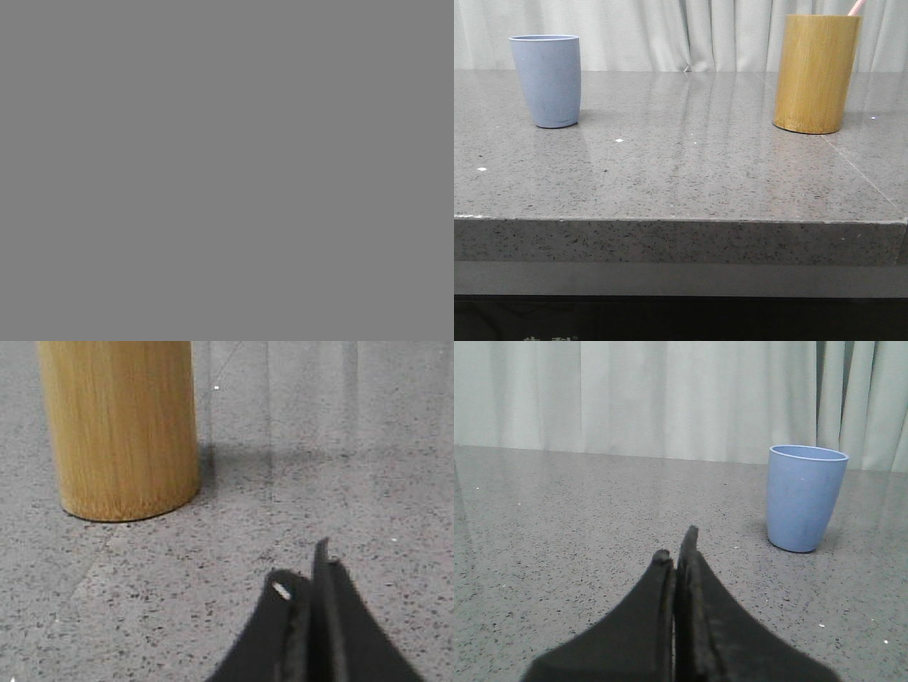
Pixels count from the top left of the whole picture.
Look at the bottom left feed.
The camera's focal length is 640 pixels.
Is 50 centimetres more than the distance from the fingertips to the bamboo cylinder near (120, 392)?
Yes

